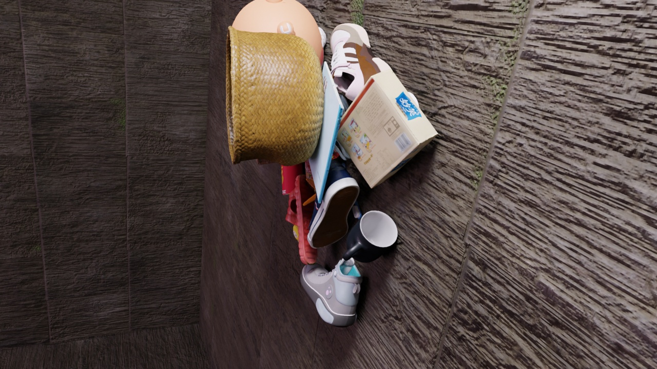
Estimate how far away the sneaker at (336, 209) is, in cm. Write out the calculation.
Edges: (342, 162), (312, 247)
Physical span across the line of sight ≈ 22.4 cm
Apparent span = sqrt((342 - 312)^2 + (247 - 162)^2) = 90 px
Focal length ≈ 470 px
Depth = focal length * physical span / apparent span = 470 * 22.4 / 90 = 117.0 cm
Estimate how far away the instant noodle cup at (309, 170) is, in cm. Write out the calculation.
Edges: (335, 149), (308, 183)
Physical span across the line of sight ≈ 11.4 cm
Apparent span = sqrt((335 - 308)^2 + (183 - 149)^2) = 43 px
Depth = focal length * physical span / apparent span = 470 * 11.4 / 43 = 124.6 cm
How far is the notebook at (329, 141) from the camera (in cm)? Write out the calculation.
Edges: (334, 83), (316, 202)
Physical span across the line of sight ≈ 26.3 cm
Apparent span = sqrt((334 - 316)^2 + (202 - 83)^2) = 120 px
Depth = focal length * physical span / apparent span = 470 * 26.3 / 120 = 103.0 cm
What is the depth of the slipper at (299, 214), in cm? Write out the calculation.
Edges: (298, 175), (305, 264)
Physical span across the line of sight ≈ 23.9 cm
Apparent span = sqrt((305 - 298)^2 + (264 - 175)^2) = 89 px
Depth = focal length * physical span / apparent span = 470 * 23.9 / 89 = 126.2 cm
